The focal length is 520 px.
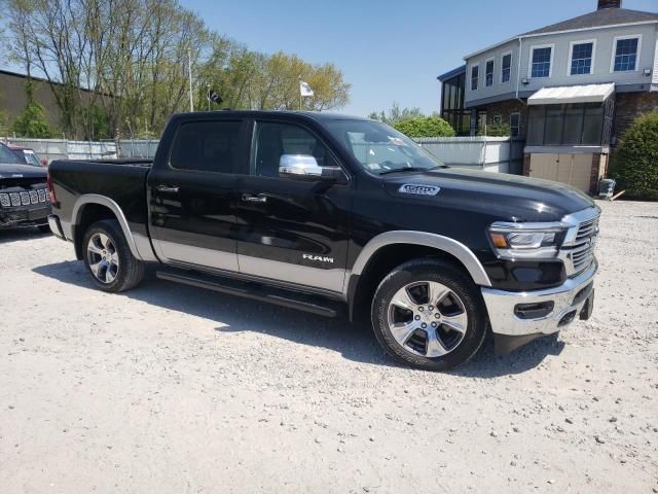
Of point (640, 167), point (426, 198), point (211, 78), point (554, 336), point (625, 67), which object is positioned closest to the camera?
point (426, 198)

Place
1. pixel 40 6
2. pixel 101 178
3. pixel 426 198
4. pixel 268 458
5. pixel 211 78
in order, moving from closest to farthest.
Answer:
pixel 268 458 < pixel 426 198 < pixel 101 178 < pixel 40 6 < pixel 211 78

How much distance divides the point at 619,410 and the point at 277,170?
309cm

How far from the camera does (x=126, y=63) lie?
3728cm

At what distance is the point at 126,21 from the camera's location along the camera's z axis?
115ft

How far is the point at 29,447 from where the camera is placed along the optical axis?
2.92 meters

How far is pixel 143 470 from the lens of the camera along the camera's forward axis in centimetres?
271

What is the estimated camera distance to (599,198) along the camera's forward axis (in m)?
18.3

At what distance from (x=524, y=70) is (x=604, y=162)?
781 cm

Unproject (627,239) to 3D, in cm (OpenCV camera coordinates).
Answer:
(538, -14, 930)

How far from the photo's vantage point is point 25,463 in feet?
9.09

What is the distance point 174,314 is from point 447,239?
2880mm

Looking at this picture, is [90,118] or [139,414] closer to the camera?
[139,414]

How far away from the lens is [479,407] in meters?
3.38

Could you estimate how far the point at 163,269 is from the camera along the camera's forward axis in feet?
17.3

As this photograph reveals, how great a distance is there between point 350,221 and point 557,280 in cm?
152

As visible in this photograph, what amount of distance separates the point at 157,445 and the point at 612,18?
92.0 feet

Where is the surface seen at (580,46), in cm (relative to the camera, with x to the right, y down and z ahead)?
(1173, -933, 2408)

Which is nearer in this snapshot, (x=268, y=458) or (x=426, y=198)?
(x=268, y=458)

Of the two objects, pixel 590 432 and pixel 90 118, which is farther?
pixel 90 118

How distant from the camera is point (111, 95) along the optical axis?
3922 centimetres

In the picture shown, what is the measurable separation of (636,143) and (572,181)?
8.56ft

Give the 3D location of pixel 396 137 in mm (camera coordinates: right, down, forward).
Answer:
(649, -1055, 4973)
